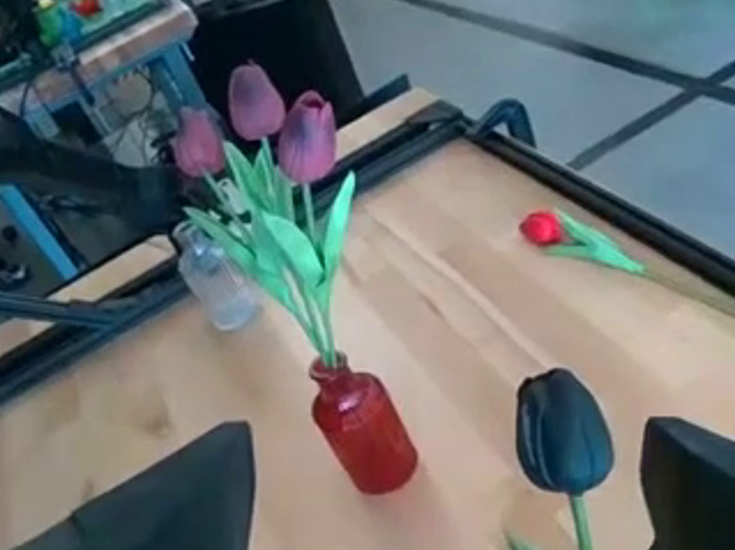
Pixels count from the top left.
Using a camera frame where z increases straight out from the lens, is the z value of the vase @ 353,410 larger than that of the dark flower @ 563,438? -> yes
After swapping the dark flower @ 563,438 with the vase @ 353,410, is the dark flower @ 563,438 on the right or left side of the vase @ 353,410, as seen by the camera? -> left
If you rescaled a life-size picture of the dark flower @ 563,438 to the real size of the vase @ 353,410, would it get smaller? -> no
If the dark flower @ 563,438 and the vase @ 353,410 were both pushed leftward across the camera's view, which of the vase @ 353,410 or the dark flower @ 563,438 would be in the lead? -> the vase
Placing ten identical items end to end, which would make the shorter row: ten of the dark flower @ 563,438 or the vase @ 353,410? -> the dark flower
Were the two exactly the same model, which would appear bigger in this gripper's view, the dark flower @ 563,438 or the vase @ 353,410? -> the dark flower
